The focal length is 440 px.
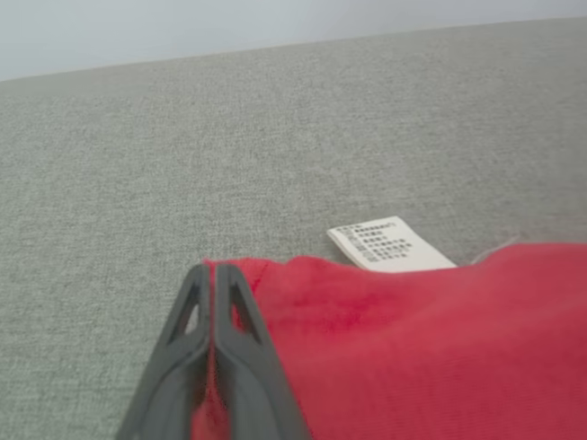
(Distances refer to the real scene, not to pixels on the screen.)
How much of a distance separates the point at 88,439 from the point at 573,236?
0.162m

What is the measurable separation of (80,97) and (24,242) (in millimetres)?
135

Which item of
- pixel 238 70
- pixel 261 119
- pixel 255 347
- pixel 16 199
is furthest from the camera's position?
pixel 238 70

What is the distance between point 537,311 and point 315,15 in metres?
0.391

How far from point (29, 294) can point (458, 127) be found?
0.615 feet

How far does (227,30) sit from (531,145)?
0.329 meters

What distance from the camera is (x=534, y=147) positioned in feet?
0.642

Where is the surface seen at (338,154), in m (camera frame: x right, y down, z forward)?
(0.018, -0.027, 0.193)

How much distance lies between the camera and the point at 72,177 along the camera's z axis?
18.5 centimetres

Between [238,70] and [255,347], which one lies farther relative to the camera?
[238,70]

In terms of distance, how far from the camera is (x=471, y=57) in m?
0.271

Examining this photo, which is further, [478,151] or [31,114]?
[31,114]

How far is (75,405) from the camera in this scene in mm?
109

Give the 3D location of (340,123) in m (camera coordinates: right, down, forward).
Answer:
(0.020, -0.044, 0.213)

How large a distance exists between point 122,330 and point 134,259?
0.030m

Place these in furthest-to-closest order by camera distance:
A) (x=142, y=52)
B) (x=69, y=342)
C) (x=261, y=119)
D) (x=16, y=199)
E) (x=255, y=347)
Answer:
(x=142, y=52), (x=261, y=119), (x=16, y=199), (x=69, y=342), (x=255, y=347)

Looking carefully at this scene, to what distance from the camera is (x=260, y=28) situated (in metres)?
0.446

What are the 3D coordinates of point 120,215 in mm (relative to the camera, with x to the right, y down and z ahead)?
(-68, -2, 165)

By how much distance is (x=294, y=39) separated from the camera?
1.499ft

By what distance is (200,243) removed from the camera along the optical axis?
0.153m

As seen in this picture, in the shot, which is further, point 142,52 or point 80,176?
point 142,52

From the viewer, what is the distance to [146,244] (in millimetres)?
153

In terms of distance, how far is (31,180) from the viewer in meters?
0.185
